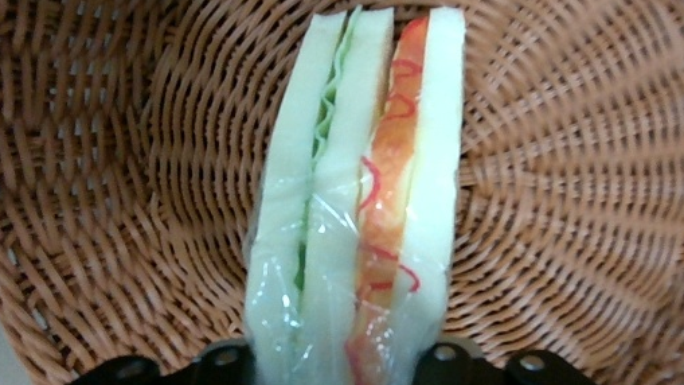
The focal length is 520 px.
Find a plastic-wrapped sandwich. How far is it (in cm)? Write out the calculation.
Pixel: (351, 238)
Edge pixels: (252, 228), (451, 242)
Span in the image = √((451 − 252)² + (242 − 228)²) = 199 px
Physical span ≈ 5.0 cm
Depth = focal length × physical span / span in the image = 520 × 5.0 / 199 = 13.1 cm
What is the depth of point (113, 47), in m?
0.19
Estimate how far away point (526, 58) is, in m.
0.18
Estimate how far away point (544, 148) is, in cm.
18.6
